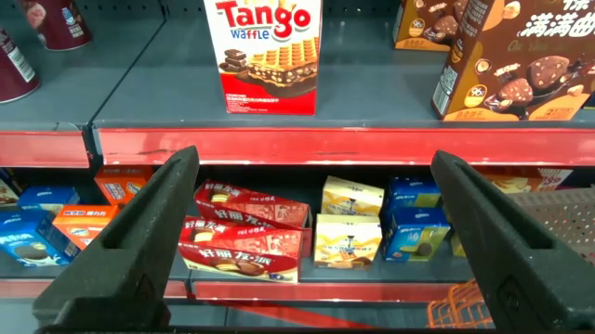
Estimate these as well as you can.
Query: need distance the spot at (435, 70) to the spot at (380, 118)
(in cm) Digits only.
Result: 15.1
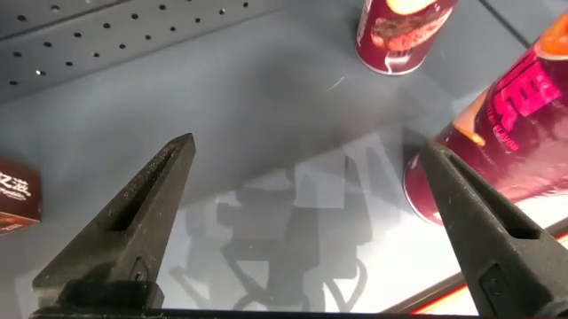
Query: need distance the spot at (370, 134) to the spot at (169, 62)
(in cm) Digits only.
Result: 20.1
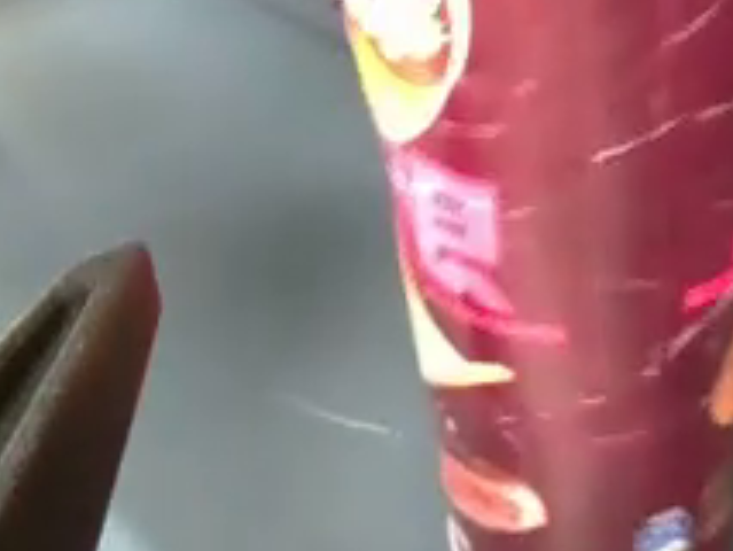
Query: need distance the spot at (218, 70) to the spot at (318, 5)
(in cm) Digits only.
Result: 4.6
